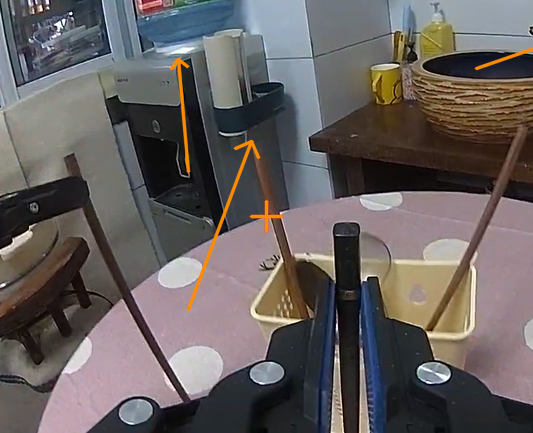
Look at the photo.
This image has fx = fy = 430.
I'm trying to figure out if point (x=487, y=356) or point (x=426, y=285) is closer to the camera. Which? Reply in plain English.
Out of point (x=487, y=356) and point (x=426, y=285), closest to the camera is point (x=426, y=285).

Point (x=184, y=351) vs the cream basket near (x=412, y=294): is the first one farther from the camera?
Yes

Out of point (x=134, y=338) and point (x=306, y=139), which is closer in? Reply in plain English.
Comparing point (x=134, y=338) and point (x=306, y=139), the smaller distance from the camera belongs to point (x=134, y=338).

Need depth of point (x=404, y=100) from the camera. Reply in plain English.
The scene depth at point (x=404, y=100) is 112.1 cm.

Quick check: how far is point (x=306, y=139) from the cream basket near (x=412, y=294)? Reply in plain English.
The distance from point (x=306, y=139) to the cream basket near (x=412, y=294) is 85.1 cm.

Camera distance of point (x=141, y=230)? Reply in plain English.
Point (x=141, y=230) is at a depth of 128.2 cm.

